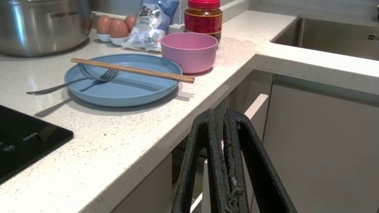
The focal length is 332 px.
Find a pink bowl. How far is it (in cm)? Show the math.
Position in the image: (189, 50)
Edges: (161, 51), (215, 54)
Apparent size = sqrt((215 - 161)**2 + (54 - 51)**2) = 54 px
Physical size ~ 10.6 cm
Distance = focal length * physical size / apparent size = 332 * 10.6 / 54 = 65.2 cm
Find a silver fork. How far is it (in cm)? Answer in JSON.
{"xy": [59, 87], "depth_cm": 52.0}
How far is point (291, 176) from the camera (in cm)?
90.4
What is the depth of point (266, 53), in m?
0.770
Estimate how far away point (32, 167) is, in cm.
39.6
